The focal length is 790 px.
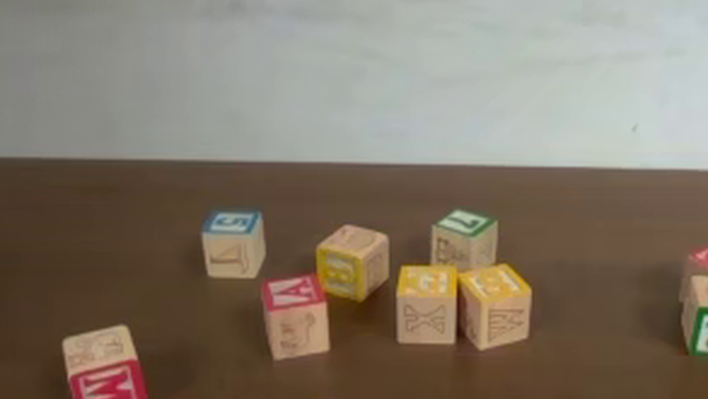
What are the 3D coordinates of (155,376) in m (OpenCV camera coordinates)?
(-0.099, 0.090, 0.400)

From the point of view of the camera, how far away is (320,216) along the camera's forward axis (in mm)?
556

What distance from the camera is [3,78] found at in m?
0.643

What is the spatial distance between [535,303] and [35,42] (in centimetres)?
42.7

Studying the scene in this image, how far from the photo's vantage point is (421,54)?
59.3cm

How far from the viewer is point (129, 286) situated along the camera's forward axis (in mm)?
481

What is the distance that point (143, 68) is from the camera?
0.625 m

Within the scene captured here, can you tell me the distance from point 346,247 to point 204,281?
0.095m

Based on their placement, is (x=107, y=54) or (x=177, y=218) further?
(x=107, y=54)

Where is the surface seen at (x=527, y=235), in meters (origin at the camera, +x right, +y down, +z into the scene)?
(0.117, 0.024, 0.518)

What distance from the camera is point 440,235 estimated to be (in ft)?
1.533

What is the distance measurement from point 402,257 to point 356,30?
0.188 metres

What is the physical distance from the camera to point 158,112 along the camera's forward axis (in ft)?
2.095

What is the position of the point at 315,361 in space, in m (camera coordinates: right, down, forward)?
(-0.019, 0.084, 0.404)

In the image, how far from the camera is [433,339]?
411 millimetres

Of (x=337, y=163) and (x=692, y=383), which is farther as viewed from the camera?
(x=337, y=163)

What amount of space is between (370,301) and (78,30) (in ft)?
1.074

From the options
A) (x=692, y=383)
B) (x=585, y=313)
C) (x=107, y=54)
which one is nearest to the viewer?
(x=692, y=383)

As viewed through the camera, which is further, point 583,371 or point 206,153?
point 206,153

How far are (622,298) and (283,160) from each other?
0.305 metres

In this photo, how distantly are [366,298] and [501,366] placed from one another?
96 millimetres

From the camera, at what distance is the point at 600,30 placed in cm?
56.9

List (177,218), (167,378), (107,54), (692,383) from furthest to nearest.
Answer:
1. (107,54)
2. (177,218)
3. (167,378)
4. (692,383)
